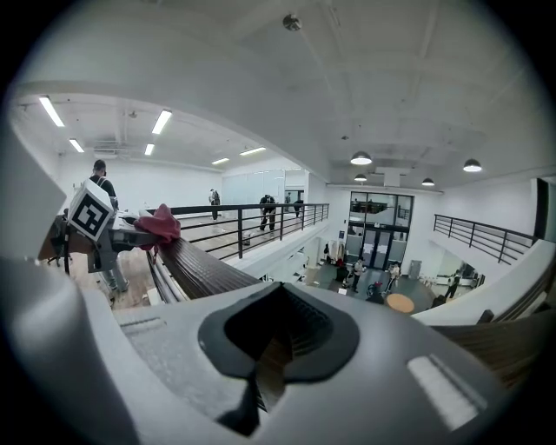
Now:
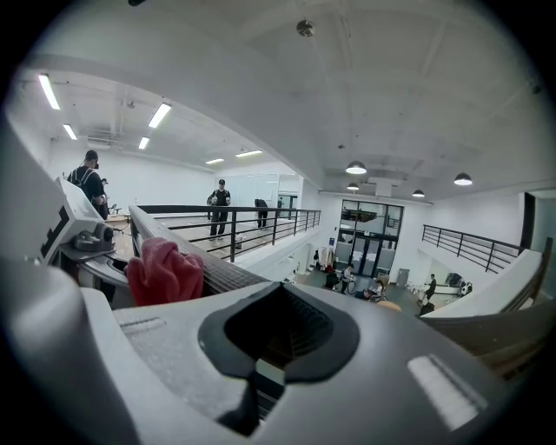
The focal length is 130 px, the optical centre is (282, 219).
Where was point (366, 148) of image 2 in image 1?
[371, 137]
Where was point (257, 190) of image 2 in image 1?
[264, 187]
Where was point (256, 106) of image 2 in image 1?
[254, 104]
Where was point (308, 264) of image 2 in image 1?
[319, 258]
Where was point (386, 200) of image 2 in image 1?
[395, 190]
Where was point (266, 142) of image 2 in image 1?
[267, 139]
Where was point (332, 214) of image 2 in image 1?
[340, 206]
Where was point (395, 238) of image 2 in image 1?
[406, 229]
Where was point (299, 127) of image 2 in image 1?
[300, 121]
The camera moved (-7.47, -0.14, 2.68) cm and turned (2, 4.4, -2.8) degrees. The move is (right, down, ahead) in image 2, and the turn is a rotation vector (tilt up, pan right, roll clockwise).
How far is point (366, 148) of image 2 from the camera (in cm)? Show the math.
Same point in image 1: (371, 137)
Lens distortion: too large to triangulate
Depth by eye ≈ 384.6 cm
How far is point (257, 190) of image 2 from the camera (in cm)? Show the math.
Same point in image 1: (264, 187)
Lens distortion: small
Corrected for the turn = (264, 187) rotated by (-2, -4.4, 2.8) degrees = (255, 190)
Parallax in x = 255 - 257 = -2 px, too small to triangulate
Depth by eye ≈ 557.3 cm
